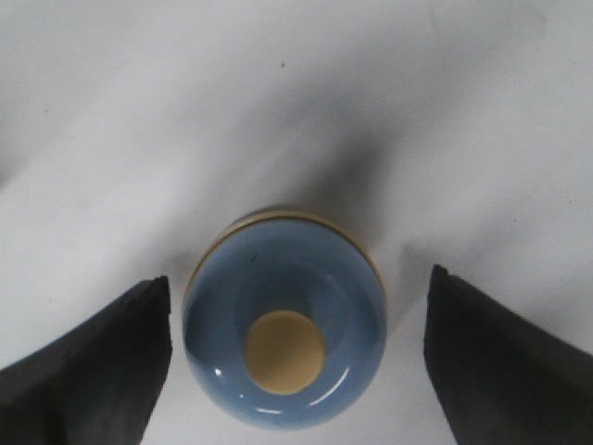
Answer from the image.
Operator: How far from point (135,344) is point (3,34)?
A) 8 centimeters
B) 17 centimeters
C) 25 centimeters
D) 12 centimeters
Robot: D
Operator: Give me the range from the camera to point (135,344).
A) 24 centimeters
B) 10 centimeters
C) 6 centimeters
D) 15 centimeters
Robot: B
Operator: point (8,293) or point (217,339) nearer to camera
A) point (217,339)
B) point (8,293)
Robot: A
Operator: For my depth test, please say which of point (461,294) and point (46,209) is the farther object.
A) point (461,294)
B) point (46,209)
Robot: B
Operator: I want to know how far point (96,98) is from the camera.
A) 15 centimeters
B) 4 centimeters
C) 7 centimeters
Robot: A
